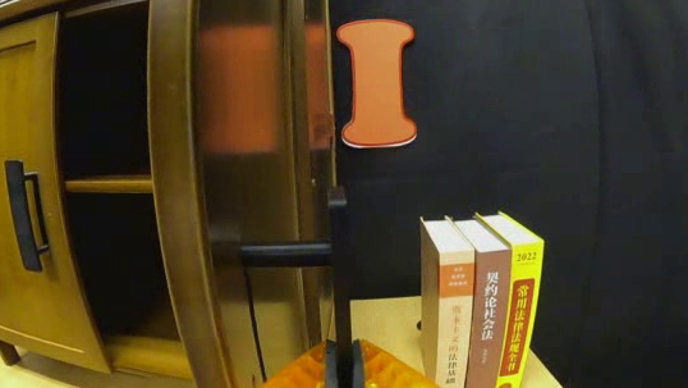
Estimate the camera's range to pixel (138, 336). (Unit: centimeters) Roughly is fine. roughly 56 centimeters
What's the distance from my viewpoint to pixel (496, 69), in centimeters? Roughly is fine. roughly 91 centimeters
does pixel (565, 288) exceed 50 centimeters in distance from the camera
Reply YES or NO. YES
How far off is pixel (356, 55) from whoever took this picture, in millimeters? roughly 898 millimeters
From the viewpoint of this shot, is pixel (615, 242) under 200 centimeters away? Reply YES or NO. YES
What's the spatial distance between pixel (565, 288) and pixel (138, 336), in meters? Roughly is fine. roughly 1.02 meters
